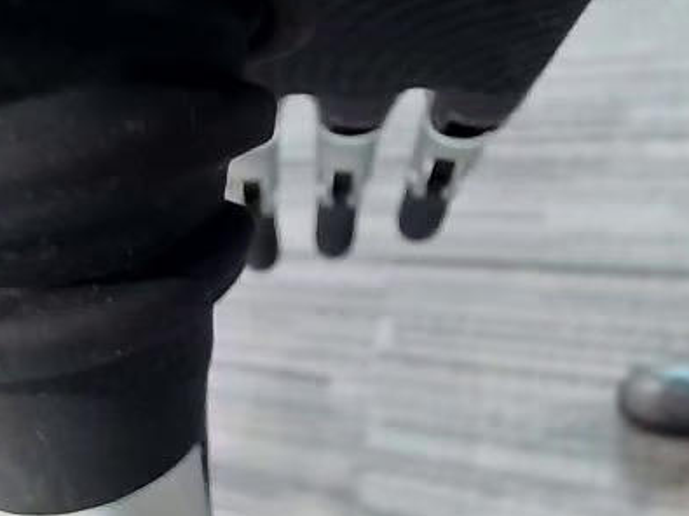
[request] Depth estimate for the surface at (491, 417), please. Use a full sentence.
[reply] In this image, the depth of the surface at (491, 417) is roughly 20.8 inches.
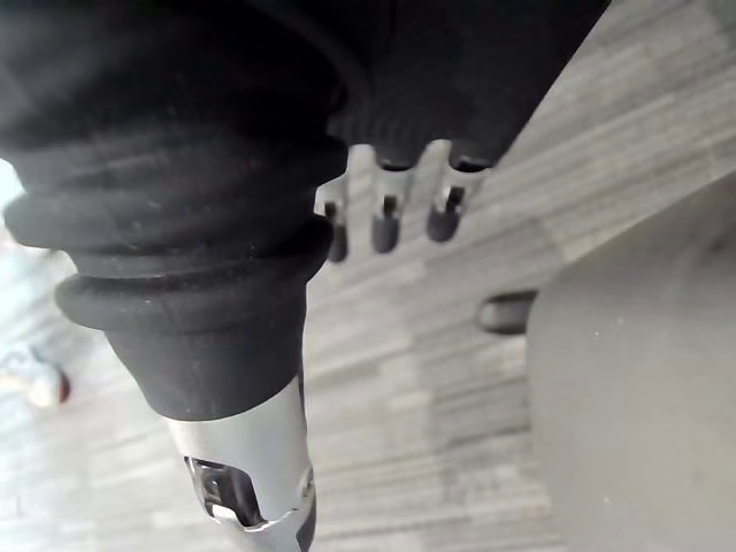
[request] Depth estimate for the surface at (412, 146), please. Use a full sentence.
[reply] In this image, the depth of the surface at (412, 146) is roughly 4.4 inches.
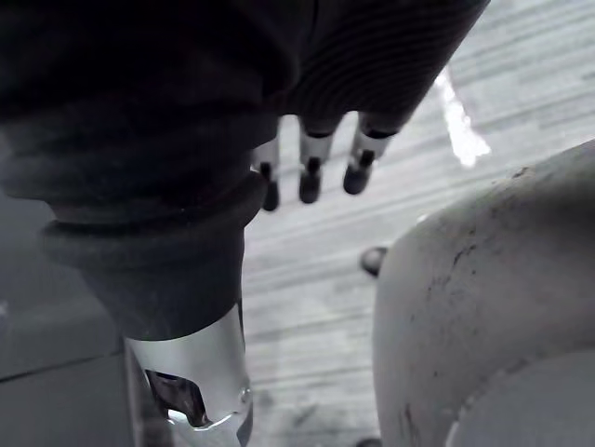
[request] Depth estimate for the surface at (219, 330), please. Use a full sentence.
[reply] In this image, the depth of the surface at (219, 330) is roughly 3.5 inches.
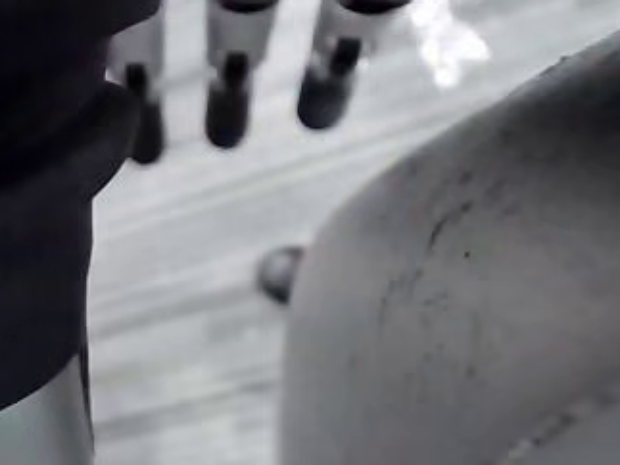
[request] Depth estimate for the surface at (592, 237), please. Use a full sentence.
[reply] In this image, the depth of the surface at (592, 237) is roughly 4.0 inches.
